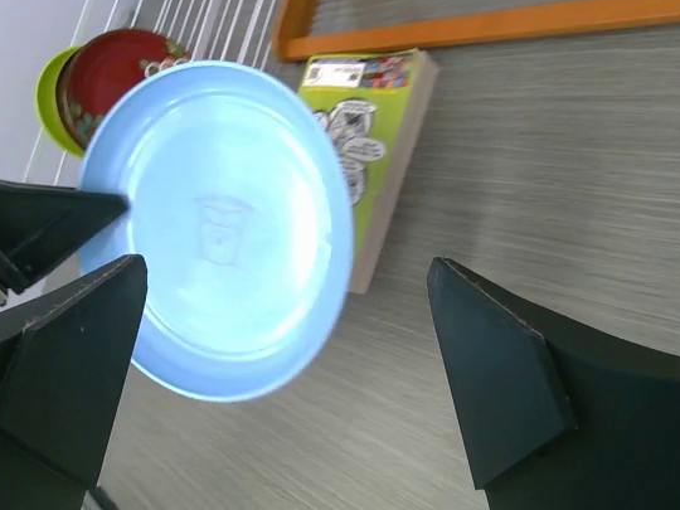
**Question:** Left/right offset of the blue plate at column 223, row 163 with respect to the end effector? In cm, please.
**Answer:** left: 4.1 centimetres

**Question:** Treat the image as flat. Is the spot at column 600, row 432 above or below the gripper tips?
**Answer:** below

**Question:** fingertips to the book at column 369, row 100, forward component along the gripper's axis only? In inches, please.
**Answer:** 9.8 inches

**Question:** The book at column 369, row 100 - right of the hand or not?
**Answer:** yes

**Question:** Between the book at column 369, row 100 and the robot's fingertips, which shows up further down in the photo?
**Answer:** the robot's fingertips

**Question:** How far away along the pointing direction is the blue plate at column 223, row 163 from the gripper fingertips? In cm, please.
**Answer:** 13.4 centimetres

